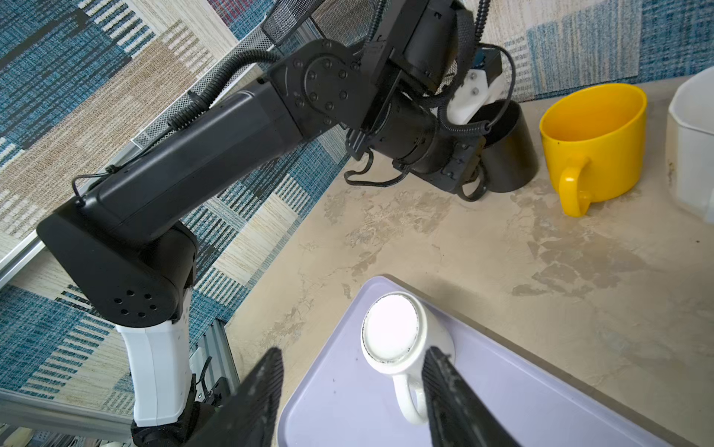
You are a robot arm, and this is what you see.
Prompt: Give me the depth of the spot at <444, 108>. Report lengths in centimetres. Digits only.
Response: 27

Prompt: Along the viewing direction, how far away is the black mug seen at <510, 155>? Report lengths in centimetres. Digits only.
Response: 33

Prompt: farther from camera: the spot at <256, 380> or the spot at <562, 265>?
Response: spot at <562, 265>

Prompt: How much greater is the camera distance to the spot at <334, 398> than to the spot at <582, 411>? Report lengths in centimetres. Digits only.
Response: 14

